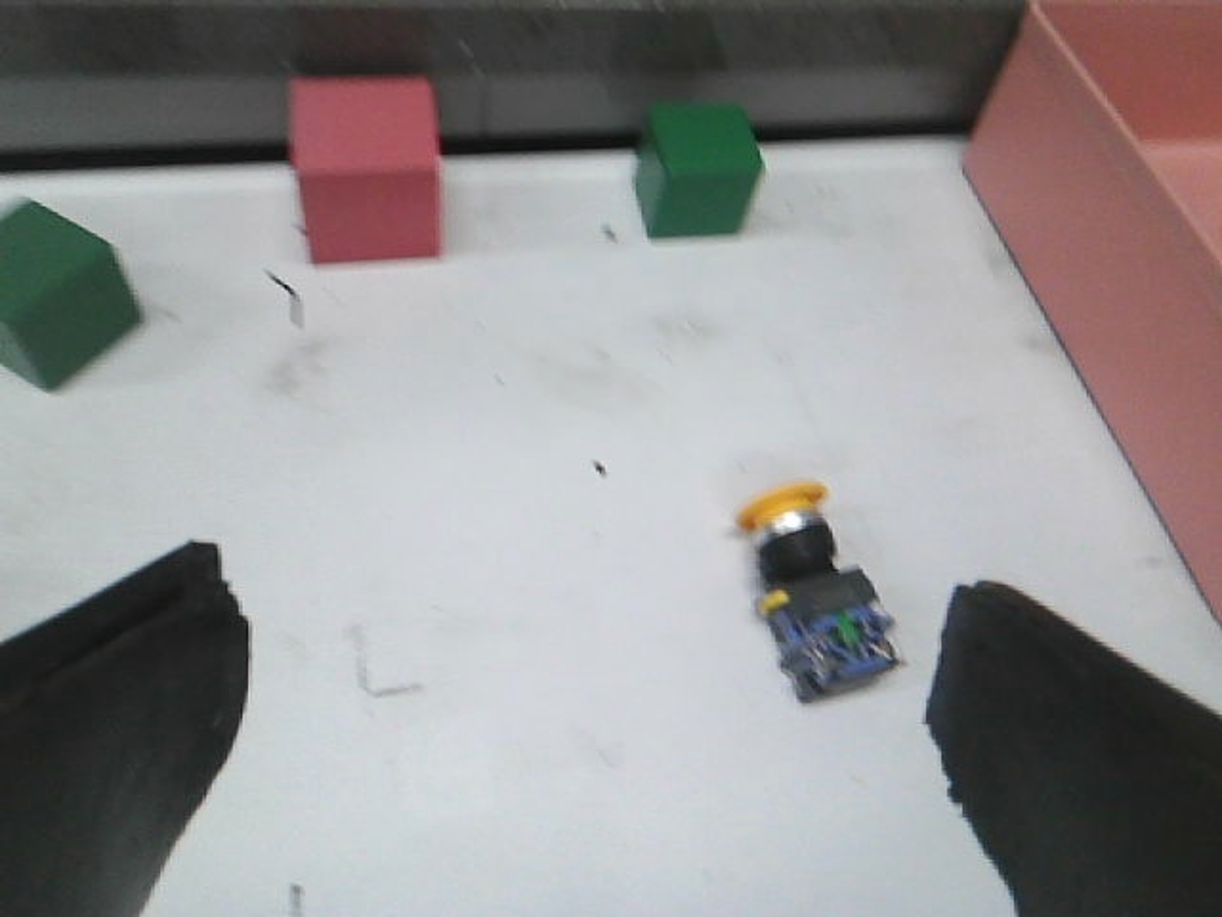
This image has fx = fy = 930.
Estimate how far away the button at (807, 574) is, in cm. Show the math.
Actual size ≈ 7.6 cm
Opposite edges: (771, 489), (854, 686)
Size in pixels = sqrt((854 - 771)^2 + (686 - 489)^2) = 214 px
Depth = focal length * actual size / size in pixels = 930 * 7.6 / 214 = 33.0 cm
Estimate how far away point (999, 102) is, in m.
0.479
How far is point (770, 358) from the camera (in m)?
0.432
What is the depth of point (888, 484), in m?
0.402
